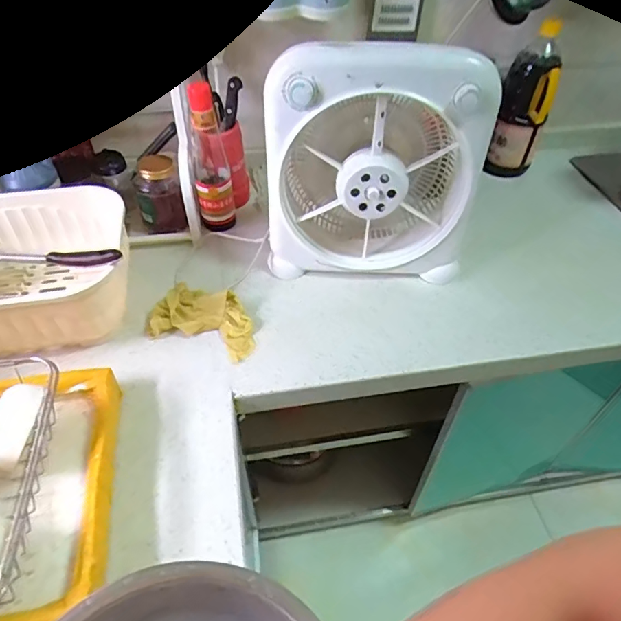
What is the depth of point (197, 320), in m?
0.721
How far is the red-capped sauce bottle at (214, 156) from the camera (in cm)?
85.0
